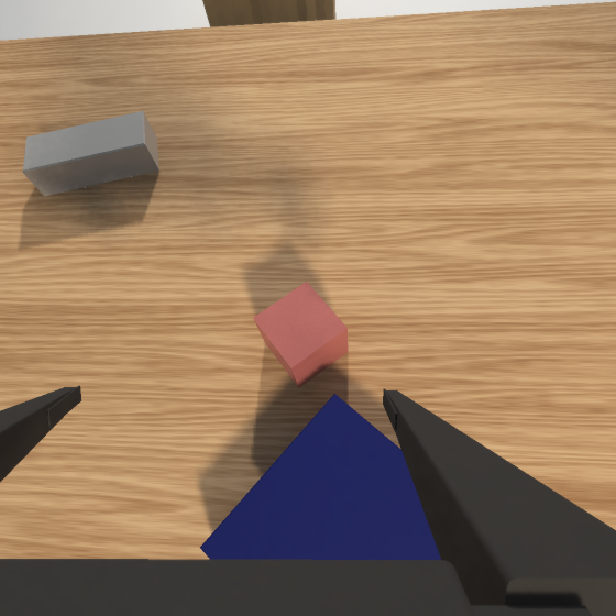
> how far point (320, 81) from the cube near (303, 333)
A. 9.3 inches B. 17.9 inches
A.
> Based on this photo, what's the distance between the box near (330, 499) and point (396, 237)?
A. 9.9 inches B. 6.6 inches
B.
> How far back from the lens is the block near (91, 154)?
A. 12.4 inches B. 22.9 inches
A.
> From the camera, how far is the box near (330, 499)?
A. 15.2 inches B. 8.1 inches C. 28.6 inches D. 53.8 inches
B.
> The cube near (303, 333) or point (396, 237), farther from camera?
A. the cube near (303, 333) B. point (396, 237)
B.
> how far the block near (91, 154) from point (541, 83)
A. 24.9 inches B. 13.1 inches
B.
